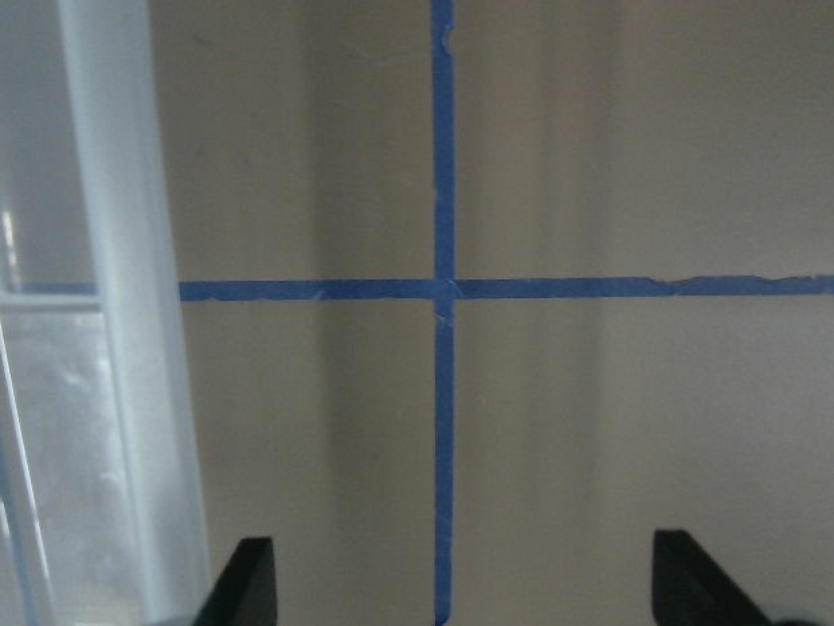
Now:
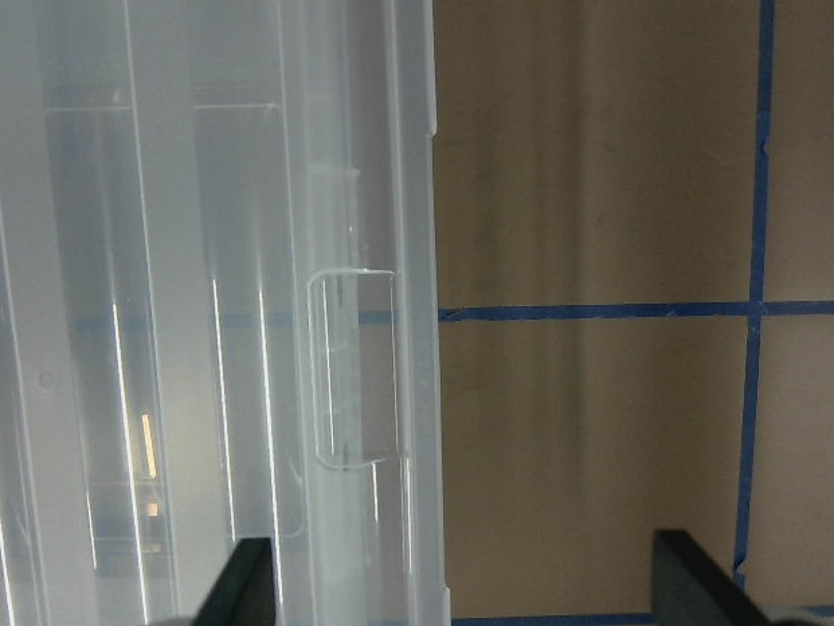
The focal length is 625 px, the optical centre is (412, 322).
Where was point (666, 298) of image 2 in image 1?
[311, 273]
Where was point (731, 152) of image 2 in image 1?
[393, 48]
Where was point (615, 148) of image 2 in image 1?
[210, 41]
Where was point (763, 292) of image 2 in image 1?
[454, 265]
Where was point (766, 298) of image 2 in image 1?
[458, 274]
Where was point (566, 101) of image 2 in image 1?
out of view
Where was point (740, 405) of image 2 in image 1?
[430, 423]
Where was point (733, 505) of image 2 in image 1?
[429, 553]
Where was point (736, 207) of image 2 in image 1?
[406, 136]
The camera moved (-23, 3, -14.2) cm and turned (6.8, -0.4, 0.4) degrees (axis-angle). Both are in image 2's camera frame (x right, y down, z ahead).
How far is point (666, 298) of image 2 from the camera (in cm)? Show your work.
In image 1: (311, 273)
Lens distortion: small
Without the rotation = (311, 273) rotated by (-6.8, 0.4, -0.4) degrees = (316, 348)
Disparity in x = 316 - 666 = -350 px
Pixels from centre = 316 - 412 = -96 px
Depth = (focal length · move right - pixels from centre · move ahead) / disparity = (625 · (-23) - (-96) · (-14.2)) / (-350) = (-14375 - 1363.2) / (-350) = -15738.2 / (-350) = 45.0 cm
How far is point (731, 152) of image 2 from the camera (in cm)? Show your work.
In image 1: (393, 48)
Lens distortion: small
Without the rotation = (393, 48) rotated by (-6.8, 0.4, -0.4) degrees = (397, 133)
Disparity in x = 397 - 731 = -334 px
Pixels from centre = 397 - 412 = -15 px
Depth = (focal length · move right - pixels from centre · move ahead) / disparity = (625 · (-23) - (-15) · (-14.2)) / (-334) = (-14375 - 213) / (-334) = -14588 / (-334) = 43.7 cm
